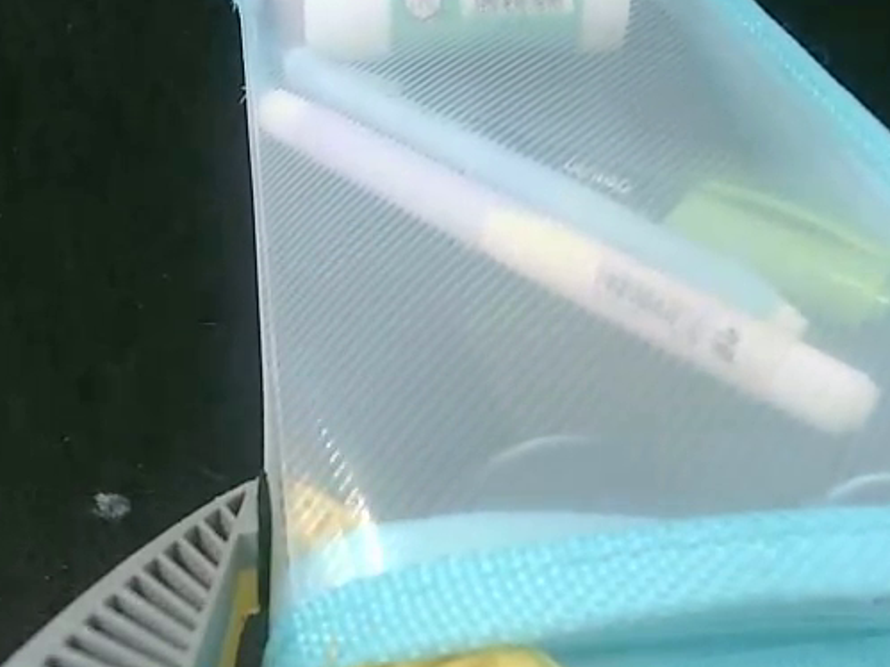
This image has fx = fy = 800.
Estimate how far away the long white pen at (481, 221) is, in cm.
19.4
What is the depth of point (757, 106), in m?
0.220
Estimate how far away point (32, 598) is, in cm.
26.7
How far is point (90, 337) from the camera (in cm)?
27.3
